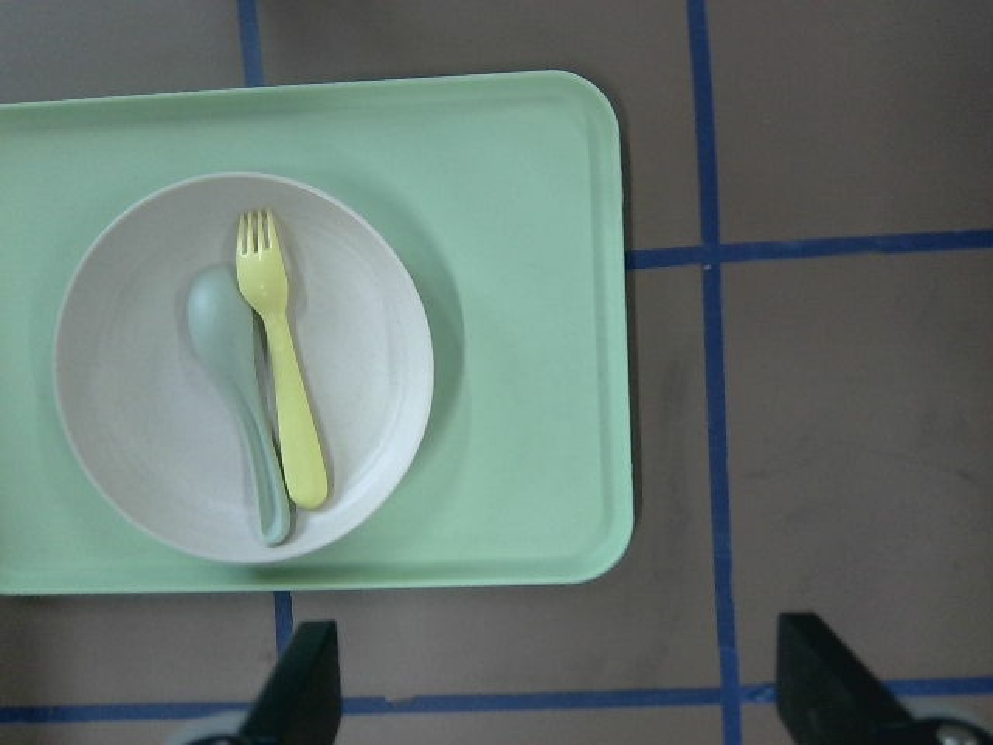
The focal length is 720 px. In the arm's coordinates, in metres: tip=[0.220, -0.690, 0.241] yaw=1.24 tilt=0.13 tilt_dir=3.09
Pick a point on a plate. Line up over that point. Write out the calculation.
Plate: at (149, 426)
Where the gripper would land: (542, 491)
Gap right in the image ~ -0.219 m
Gap up in the image ~ 0.039 m
Image right, in the arm's axes = (cos(yaw), sin(yaw)) = (cos(1.24), sin(1.24)) = (0.325, 0.946)
Image up, in the arm's axes = (-sin(yaw), cos(yaw)) = (-0.946, 0.325)
Move = gap right * image right + gap up * image up = -0.219 * (0.325, 0.946) + 0.039 * (-0.946, 0.325) = (-0.108, -0.194) m
Goal = tip + move = (0.220, -0.690) + (-0.108, -0.194) = (0.112, -0.884) m
Distance to move = sqrt((-0.108)**2 + (-0.194)**2) = 0.222 m
Lined up already (within 0.02 m)? 0.222 >= 0.02, so no
